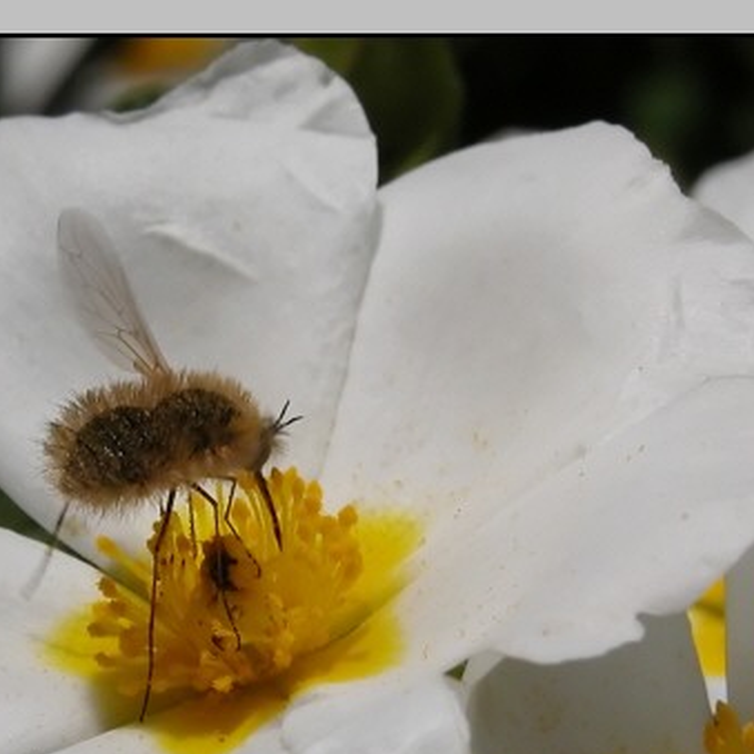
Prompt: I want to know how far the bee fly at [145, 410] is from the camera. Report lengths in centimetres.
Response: 15.2

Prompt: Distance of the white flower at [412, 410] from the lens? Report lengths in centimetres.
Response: 16.1

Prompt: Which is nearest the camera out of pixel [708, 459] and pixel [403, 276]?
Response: pixel [708, 459]

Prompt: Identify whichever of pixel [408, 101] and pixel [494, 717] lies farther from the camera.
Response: pixel [408, 101]

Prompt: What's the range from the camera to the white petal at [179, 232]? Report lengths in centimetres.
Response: 16.3

